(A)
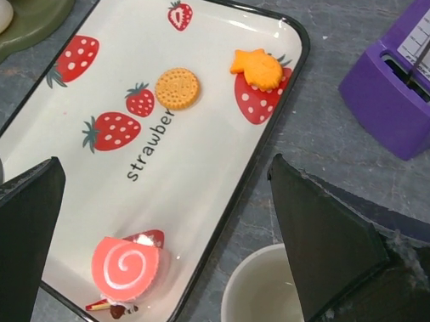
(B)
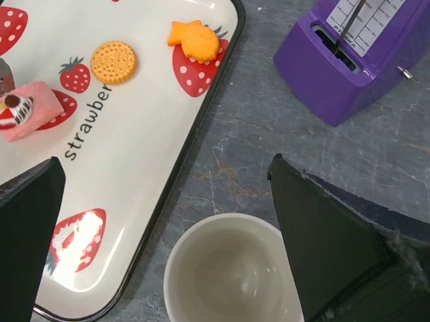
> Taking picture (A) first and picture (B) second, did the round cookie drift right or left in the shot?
left
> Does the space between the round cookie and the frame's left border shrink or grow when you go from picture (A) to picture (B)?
shrink
